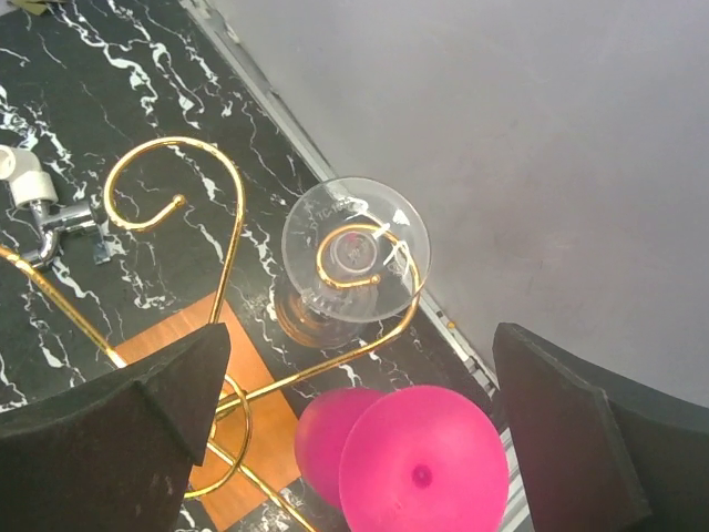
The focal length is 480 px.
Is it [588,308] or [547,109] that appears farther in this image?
[588,308]

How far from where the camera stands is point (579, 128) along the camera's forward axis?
0.859 feet

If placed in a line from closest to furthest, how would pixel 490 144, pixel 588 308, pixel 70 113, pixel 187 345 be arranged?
pixel 187 345, pixel 490 144, pixel 588 308, pixel 70 113

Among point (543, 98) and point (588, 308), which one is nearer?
point (543, 98)

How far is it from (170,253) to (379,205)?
0.376 metres

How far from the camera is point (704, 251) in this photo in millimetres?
252

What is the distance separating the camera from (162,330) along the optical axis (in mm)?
498

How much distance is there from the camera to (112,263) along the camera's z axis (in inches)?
20.53

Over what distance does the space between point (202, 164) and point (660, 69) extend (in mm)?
475

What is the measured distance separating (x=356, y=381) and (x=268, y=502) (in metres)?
0.153

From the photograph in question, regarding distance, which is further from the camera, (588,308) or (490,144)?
(588,308)

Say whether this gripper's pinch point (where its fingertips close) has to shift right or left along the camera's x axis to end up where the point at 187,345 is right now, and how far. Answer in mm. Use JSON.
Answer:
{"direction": "left", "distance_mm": 43}

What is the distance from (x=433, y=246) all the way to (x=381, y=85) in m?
0.184

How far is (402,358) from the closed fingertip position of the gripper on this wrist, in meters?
0.427

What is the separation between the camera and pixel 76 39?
568 millimetres

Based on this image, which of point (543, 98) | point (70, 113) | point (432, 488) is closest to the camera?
point (432, 488)

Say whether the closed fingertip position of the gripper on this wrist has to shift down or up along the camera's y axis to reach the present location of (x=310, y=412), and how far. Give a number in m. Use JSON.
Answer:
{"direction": "down", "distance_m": 0.079}

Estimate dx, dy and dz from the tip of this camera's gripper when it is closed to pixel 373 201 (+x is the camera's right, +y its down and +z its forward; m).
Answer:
(0.007, -0.051, 0.079)

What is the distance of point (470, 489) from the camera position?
0.203 metres

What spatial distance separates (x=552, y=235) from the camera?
33.9 centimetres

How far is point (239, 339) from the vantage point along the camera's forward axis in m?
0.512

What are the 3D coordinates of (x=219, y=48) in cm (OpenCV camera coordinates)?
(-16.8, -27.1, 60.3)

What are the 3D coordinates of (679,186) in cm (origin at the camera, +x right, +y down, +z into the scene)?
(16.5, -4.0, 23.8)

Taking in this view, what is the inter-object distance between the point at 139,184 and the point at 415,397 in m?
0.457

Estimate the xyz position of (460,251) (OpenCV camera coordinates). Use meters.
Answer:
(0.104, -0.015, 0.472)

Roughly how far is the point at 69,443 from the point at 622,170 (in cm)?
27.7

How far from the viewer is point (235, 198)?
564 millimetres
